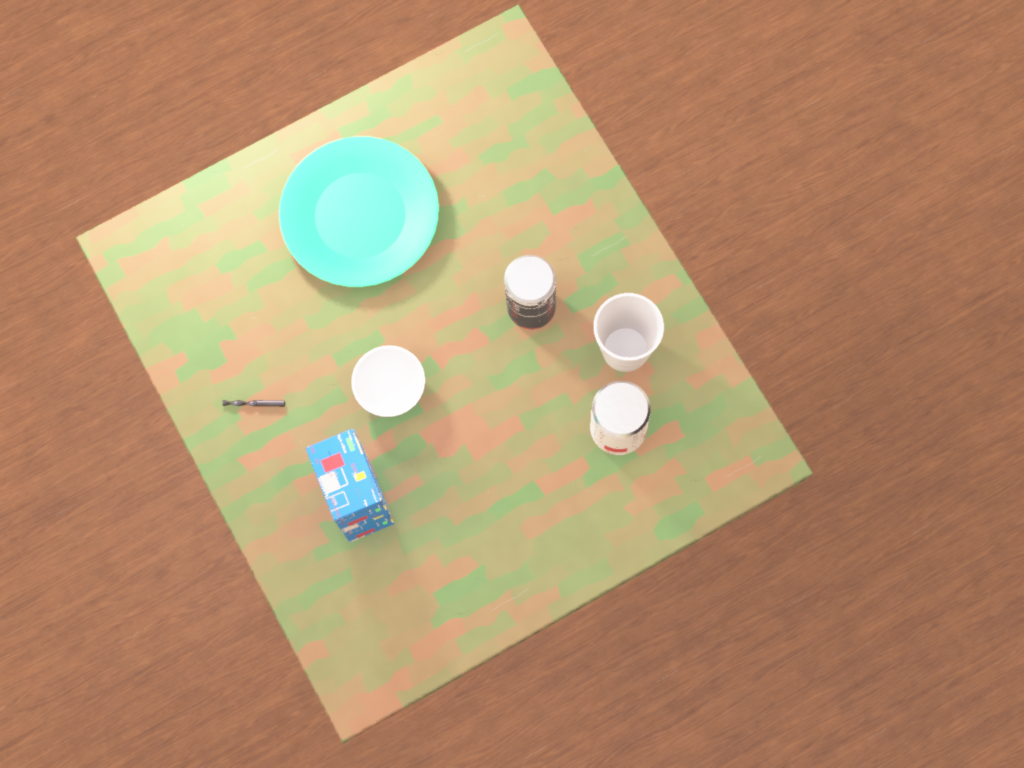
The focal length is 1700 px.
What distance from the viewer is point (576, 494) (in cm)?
223.2

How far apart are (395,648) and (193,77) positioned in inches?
63.50

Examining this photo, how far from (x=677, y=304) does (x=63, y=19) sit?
172.3 centimetres

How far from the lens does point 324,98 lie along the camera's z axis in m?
3.376

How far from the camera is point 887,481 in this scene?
3.148m

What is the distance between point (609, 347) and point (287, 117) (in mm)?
1322

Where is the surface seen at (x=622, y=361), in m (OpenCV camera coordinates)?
(0.142, -0.029, 2.185)

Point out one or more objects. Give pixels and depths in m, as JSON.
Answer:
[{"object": "plate", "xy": [358, 211], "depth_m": 2.337}, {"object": "bowl", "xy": [388, 381], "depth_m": 2.274}]

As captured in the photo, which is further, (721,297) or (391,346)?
(721,297)

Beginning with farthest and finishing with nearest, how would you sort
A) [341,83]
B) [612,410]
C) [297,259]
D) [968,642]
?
[341,83], [968,642], [297,259], [612,410]

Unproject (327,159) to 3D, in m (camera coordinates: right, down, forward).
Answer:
(-0.254, -0.309, 2.346)

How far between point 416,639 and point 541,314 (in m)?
0.451

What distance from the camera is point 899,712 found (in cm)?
304.0

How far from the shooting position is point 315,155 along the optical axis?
234.2 cm

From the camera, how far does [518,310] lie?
2219 millimetres

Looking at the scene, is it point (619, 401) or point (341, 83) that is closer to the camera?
point (619, 401)

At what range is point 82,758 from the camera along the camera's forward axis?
10.030ft

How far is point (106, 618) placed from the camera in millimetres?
3121
